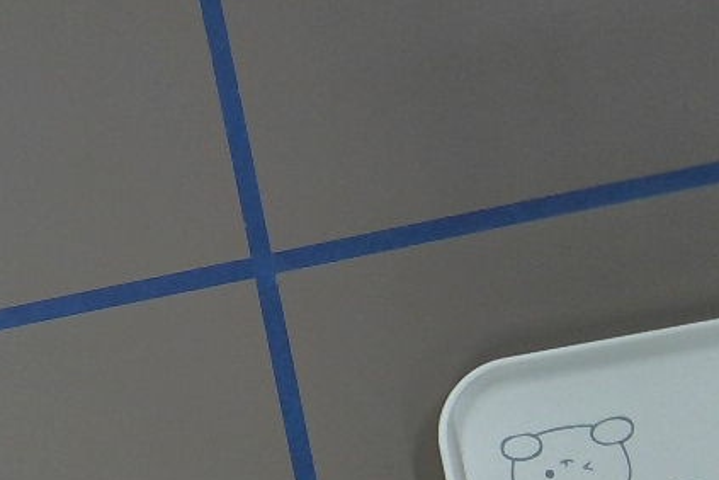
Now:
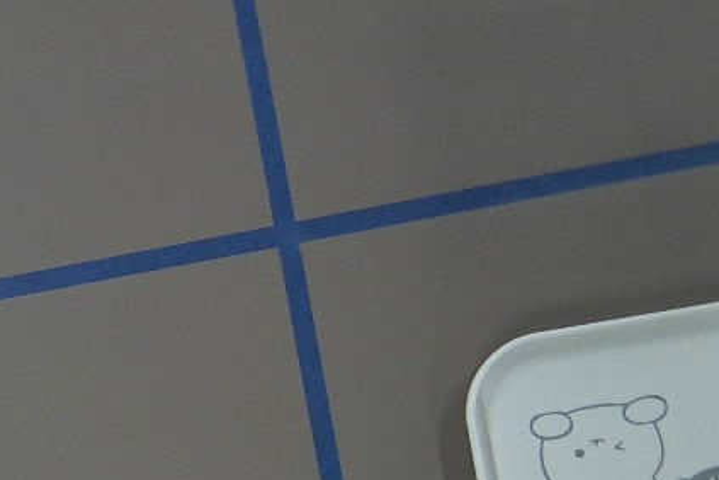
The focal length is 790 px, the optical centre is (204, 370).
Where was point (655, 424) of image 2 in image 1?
[622, 444]
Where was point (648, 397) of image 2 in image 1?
[615, 418]
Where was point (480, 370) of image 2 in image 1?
[450, 395]
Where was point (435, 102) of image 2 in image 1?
[405, 136]
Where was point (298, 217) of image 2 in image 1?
[273, 248]
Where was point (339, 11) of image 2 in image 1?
[310, 49]
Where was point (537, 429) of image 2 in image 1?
[508, 451]
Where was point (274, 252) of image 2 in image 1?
[252, 283]
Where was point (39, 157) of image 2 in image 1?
[24, 194]
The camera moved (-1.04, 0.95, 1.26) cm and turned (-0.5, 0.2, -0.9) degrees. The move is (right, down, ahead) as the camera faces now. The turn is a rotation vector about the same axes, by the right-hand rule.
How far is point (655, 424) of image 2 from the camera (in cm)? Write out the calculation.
Same point in image 1: (622, 444)
Lens distortion: small
With the camera's turn undone = (622, 444) rotated by (0.5, -0.2, 0.9) degrees = (617, 443)
Parallax in x = 617 - 655 = -38 px
Pixels from centre = 617 - 204 = 413 px
Depth = (focal length * move right - pixels from centre * move ahead) / parallax = (790 * (-1.04) - 413 * 1.26) / (-38) = (-821.6 - 520.38) / (-38) = -1341.98 / (-38) = 35.3 cm
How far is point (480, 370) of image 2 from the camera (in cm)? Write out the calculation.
Same point in image 1: (450, 395)
Lens distortion: small
With the camera's turn undone = (450, 395) rotated by (0.5, -0.2, 0.9) degrees = (447, 392)
Parallax in x = 447 - 480 = -33 px
Pixels from centre = 447 - 204 = 243 px
Depth = (focal length * move right - pixels from centre * move ahead) / parallax = (790 * (-1.04) - 243 * 1.26) / (-33) = (-821.6 - 306.18) / (-33) = -1127.78 / (-33) = 34.2 cm
